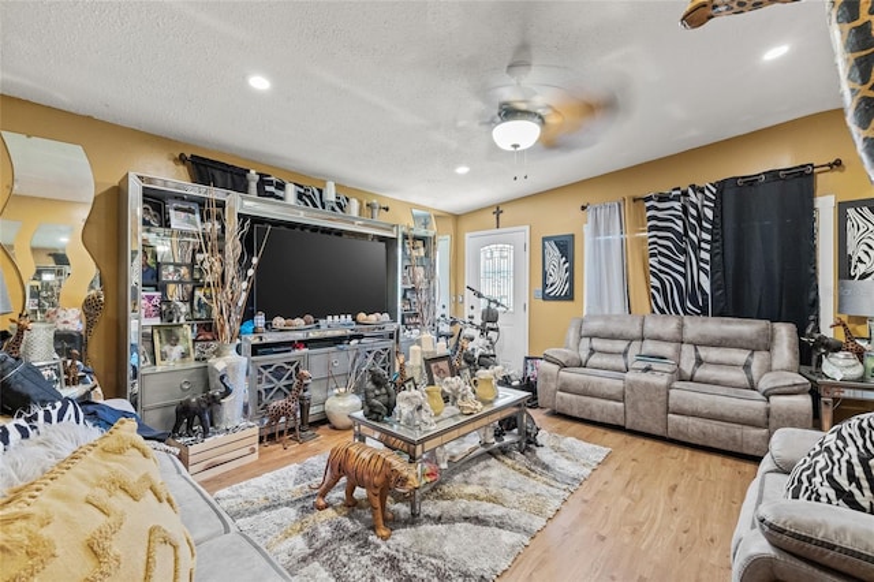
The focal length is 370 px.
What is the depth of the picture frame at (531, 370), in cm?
449.6
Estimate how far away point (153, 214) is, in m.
2.822
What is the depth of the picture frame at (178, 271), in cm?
294.5
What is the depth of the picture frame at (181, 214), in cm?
291.4
